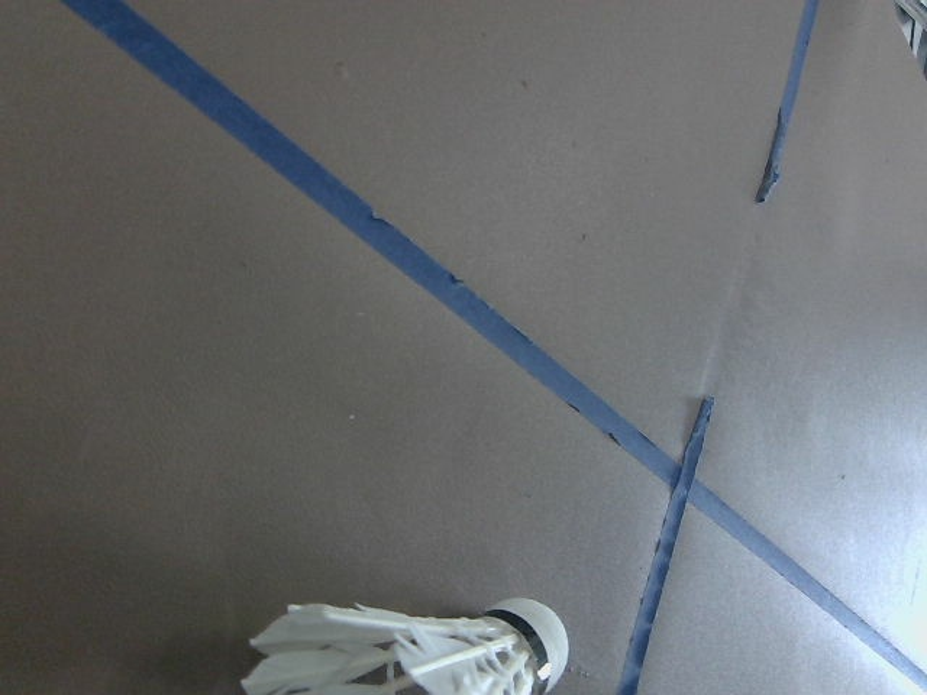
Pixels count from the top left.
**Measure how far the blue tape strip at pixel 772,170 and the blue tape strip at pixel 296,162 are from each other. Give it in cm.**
The blue tape strip at pixel 772,170 and the blue tape strip at pixel 296,162 are 26.6 cm apart.

